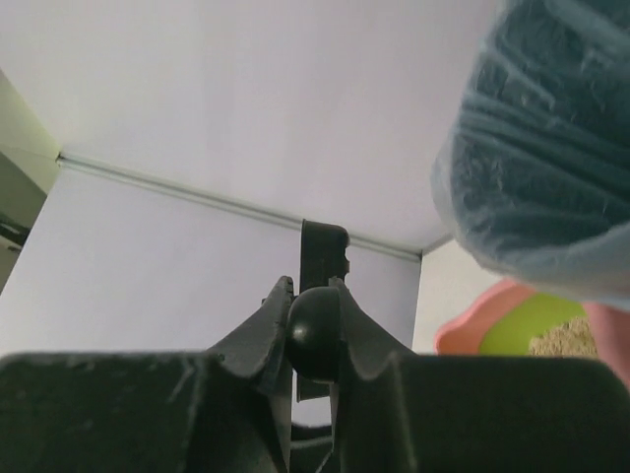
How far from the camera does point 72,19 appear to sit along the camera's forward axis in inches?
21.12

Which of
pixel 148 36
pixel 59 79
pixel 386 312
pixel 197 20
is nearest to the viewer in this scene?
pixel 197 20

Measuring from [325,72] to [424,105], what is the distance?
0.144m

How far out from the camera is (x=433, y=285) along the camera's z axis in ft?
2.893

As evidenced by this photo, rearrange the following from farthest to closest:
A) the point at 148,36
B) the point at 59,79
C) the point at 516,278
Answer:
the point at 59,79, the point at 148,36, the point at 516,278

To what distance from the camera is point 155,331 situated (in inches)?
33.92

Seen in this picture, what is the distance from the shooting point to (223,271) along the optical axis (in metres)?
0.937

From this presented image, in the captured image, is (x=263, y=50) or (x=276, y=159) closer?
(x=263, y=50)

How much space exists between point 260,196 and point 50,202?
0.497 metres

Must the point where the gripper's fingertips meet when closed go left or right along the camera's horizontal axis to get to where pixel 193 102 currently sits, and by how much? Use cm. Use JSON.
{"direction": "left", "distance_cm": 20.7}

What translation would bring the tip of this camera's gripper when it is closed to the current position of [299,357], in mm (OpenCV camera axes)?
(-3, 13, -50)

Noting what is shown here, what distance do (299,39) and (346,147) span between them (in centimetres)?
22.0

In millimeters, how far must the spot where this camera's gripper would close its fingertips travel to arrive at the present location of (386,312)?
895

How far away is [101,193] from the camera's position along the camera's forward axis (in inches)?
36.60

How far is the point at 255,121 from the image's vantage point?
0.653 metres

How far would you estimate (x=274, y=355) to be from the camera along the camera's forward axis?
0.256ft

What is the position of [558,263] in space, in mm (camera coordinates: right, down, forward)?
(114, 11, 179)

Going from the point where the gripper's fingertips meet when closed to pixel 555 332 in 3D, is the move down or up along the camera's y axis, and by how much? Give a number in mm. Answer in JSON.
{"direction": "down", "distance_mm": 100}

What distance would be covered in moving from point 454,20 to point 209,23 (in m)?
0.301

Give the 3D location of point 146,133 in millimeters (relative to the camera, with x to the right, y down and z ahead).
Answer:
(-342, -212, 764)

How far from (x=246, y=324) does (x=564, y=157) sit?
301 millimetres

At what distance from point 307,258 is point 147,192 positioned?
0.872 metres

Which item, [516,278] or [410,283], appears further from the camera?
[410,283]

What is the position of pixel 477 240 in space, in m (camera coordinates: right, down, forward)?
(0.099, 0.001, 0.235)

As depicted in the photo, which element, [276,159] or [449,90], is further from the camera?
[276,159]

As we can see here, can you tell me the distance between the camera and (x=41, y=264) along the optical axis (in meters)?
0.853

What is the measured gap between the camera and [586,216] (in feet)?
0.930
